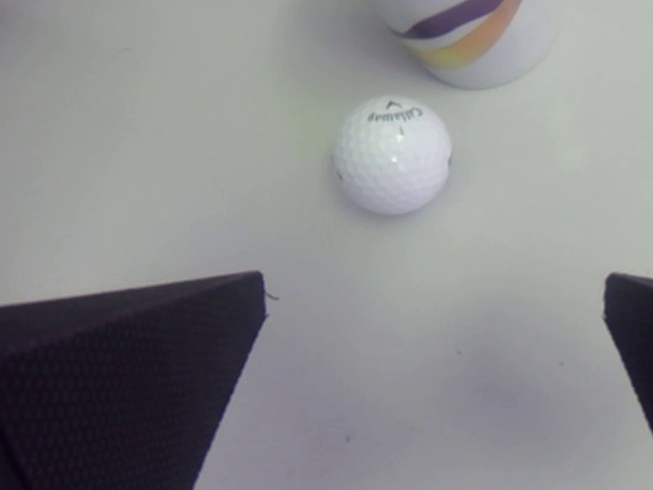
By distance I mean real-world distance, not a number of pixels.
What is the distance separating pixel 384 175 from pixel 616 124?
0.089m

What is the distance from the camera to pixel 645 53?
18.1cm

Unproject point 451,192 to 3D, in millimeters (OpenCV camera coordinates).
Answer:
(47, -20, 209)

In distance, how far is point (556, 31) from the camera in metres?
0.200

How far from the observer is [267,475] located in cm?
21.8

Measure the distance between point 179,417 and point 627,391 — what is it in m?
0.141

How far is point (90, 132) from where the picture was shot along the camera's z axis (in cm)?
34.5

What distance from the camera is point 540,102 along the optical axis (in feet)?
0.655

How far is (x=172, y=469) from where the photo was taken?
0.084m

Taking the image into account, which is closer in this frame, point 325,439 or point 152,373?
point 152,373

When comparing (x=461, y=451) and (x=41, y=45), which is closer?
(x=461, y=451)

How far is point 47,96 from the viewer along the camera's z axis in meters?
0.397

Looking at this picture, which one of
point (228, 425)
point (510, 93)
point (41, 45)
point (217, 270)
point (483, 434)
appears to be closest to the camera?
point (483, 434)

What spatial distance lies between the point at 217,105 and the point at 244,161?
0.043 m

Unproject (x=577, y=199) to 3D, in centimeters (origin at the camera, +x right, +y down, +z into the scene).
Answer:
(8.8, -1.5, 18.4)

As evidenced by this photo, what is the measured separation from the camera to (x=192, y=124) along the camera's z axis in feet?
0.961

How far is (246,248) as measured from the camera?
251mm

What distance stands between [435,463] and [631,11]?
0.192 meters

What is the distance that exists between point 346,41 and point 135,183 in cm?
14.3

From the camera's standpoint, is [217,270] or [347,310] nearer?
[347,310]

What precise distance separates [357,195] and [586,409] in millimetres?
107

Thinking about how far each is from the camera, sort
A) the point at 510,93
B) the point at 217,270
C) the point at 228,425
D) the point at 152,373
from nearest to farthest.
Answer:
the point at 152,373 < the point at 510,93 < the point at 228,425 < the point at 217,270

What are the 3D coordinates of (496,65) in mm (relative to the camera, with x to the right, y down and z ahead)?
(63, -67, 195)
